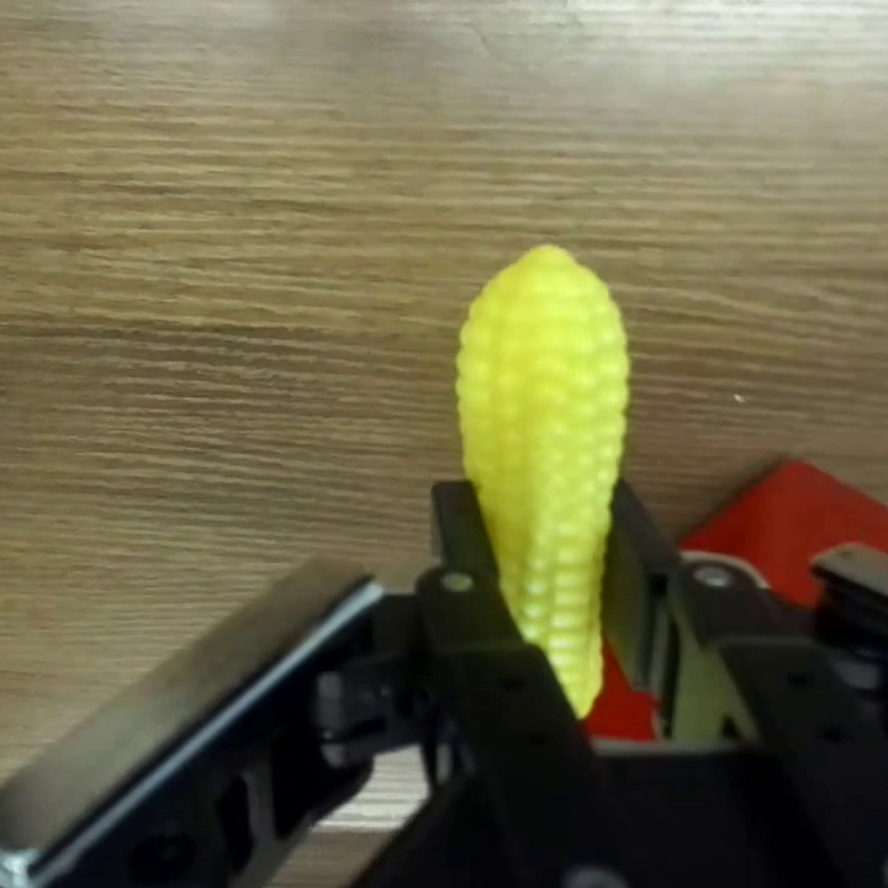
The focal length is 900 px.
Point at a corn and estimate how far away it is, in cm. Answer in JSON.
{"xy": [542, 359], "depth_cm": 15.0}
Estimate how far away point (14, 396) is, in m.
0.279
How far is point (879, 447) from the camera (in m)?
0.278
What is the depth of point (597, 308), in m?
0.152
